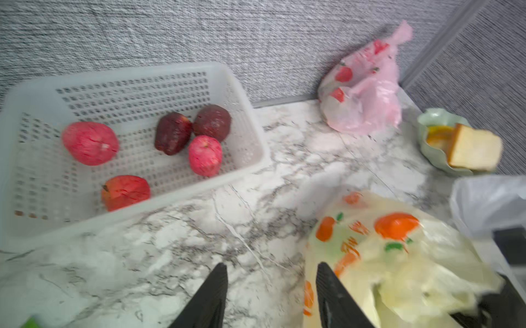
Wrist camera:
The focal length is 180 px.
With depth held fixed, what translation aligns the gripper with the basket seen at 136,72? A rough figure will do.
244 mm left, then 80 mm up
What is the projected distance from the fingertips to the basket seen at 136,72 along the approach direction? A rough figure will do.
roughly 314 mm
